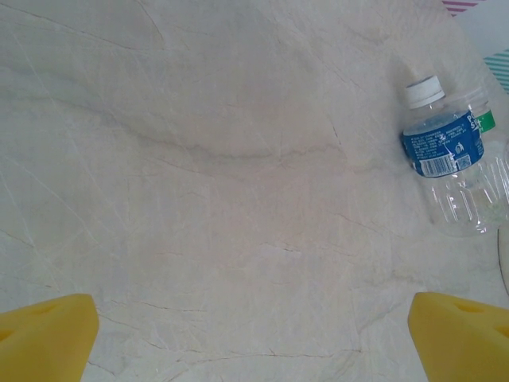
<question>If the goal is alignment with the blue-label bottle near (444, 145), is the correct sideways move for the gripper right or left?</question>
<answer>Right.</answer>
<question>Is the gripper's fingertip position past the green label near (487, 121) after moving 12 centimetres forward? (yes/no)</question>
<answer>No.</answer>
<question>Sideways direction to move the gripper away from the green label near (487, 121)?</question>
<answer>Left.</answer>
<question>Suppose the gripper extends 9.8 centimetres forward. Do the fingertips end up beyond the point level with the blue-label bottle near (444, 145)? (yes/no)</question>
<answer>No.</answer>
